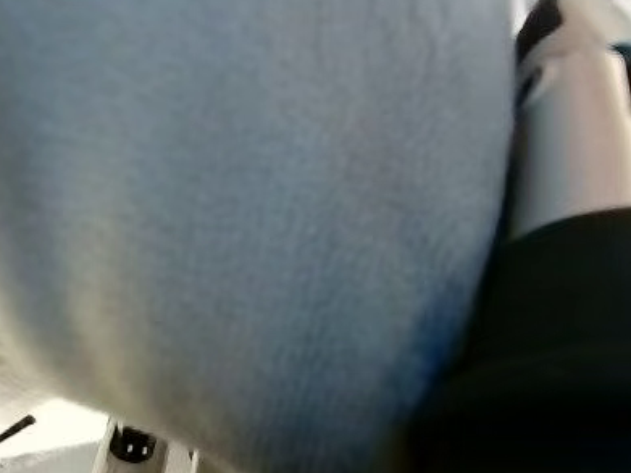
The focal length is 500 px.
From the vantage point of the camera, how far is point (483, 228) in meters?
0.062

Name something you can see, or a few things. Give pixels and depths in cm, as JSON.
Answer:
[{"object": "cushion", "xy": [123, 152], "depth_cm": 5.7}]

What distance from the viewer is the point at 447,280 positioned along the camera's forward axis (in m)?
0.061

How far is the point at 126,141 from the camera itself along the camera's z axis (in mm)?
57

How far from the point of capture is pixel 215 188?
58 millimetres
